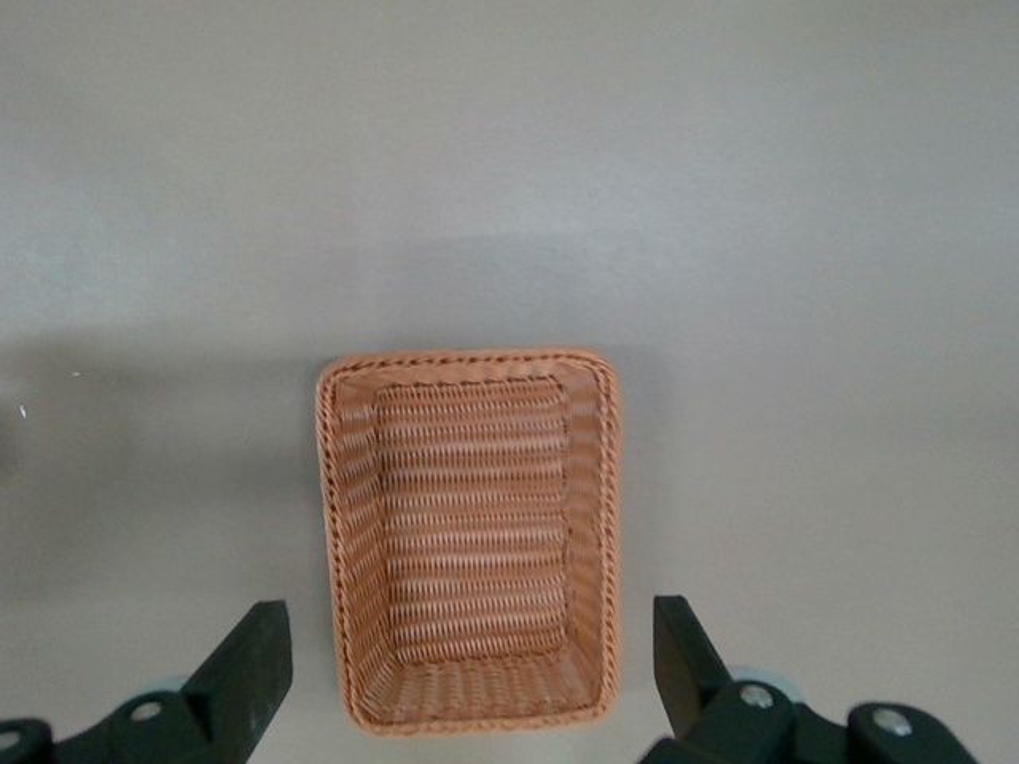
The camera sees the basket at a depth of 565 millimetres.
In reality, the basket is 245 millimetres wide.
